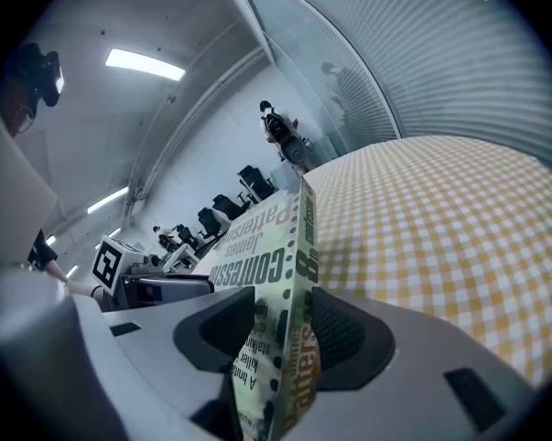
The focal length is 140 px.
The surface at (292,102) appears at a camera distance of 6.9 ft.
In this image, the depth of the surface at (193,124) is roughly 8.7 ft.
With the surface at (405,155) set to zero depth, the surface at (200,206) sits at 11.2 ft.
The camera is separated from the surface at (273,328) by 0.3 ft.
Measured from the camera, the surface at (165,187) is 11.7 ft away.
